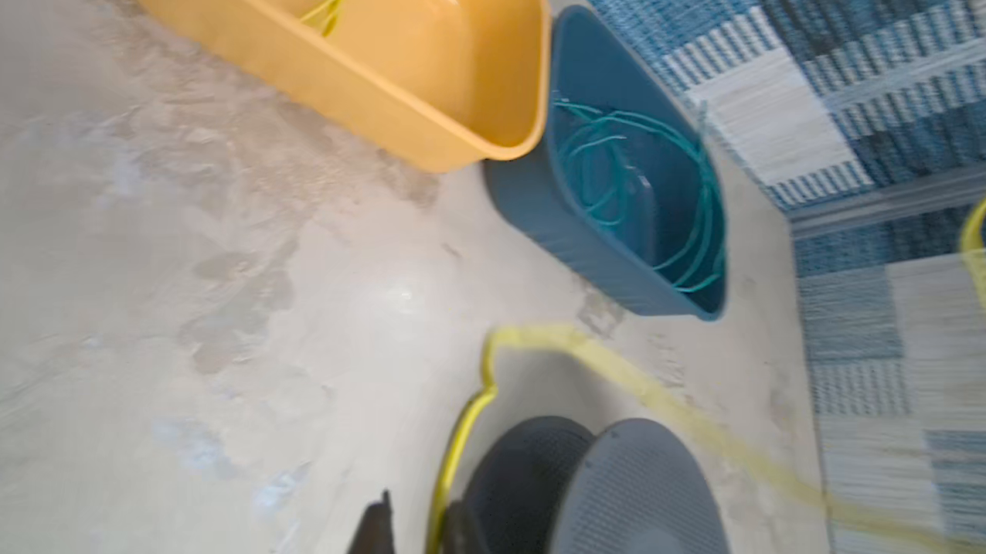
Prompt: Distance check: which is farther from the gripper's fingertips, the yellow tub @ (426, 70) or the blue tub @ (600, 76)?
Response: blue tub

Prompt: To bring the yellow tub @ (426, 70) to the grey perforated round spool @ (637, 514), should the robot move it toward the left or the right side of the image?
Response: right

Prompt: On the screen, to get to the blue tub @ (600, 76), which vertical direction does the grey perforated round spool @ (637, 514) need to take?
Response: up

Prompt: If the grey perforated round spool @ (637, 514) stays put, does the blue tub @ (600, 76) need a nudge closer to the camera or farther from the camera to meet it?
Response: closer

